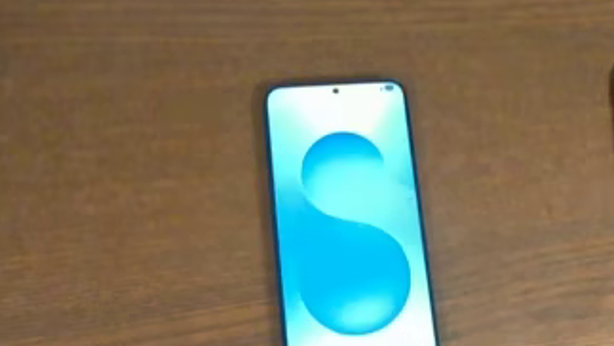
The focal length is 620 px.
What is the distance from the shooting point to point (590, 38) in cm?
35.6

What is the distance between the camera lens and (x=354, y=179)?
0.320m

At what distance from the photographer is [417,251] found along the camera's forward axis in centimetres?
31.1

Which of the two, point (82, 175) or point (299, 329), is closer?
point (299, 329)

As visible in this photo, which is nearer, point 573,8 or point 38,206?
point 38,206

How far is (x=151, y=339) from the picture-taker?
30.5 cm

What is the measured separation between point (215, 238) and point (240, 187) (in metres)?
0.029

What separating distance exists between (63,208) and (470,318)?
21.0cm

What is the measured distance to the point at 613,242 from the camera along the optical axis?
1.064 feet

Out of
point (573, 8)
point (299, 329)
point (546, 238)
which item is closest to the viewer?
point (299, 329)

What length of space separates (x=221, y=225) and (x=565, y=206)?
18.7 centimetres

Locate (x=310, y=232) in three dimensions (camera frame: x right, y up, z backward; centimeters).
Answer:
(0.3, -3.0, -31.3)

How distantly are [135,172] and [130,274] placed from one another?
5.1 cm

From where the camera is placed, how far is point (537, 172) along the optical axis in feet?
1.094

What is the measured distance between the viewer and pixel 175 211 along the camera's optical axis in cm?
32.1

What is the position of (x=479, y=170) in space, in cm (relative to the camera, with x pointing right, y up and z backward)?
(9.6, 0.2, -33.2)

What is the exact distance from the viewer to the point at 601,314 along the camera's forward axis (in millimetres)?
314

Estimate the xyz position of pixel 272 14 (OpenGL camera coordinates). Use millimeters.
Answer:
(-17, 87, -351)

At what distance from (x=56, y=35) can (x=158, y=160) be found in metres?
0.085

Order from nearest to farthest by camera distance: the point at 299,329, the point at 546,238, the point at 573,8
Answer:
1. the point at 299,329
2. the point at 546,238
3. the point at 573,8

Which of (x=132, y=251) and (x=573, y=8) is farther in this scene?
(x=573, y=8)

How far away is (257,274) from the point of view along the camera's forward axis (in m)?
0.314

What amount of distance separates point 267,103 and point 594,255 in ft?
0.645
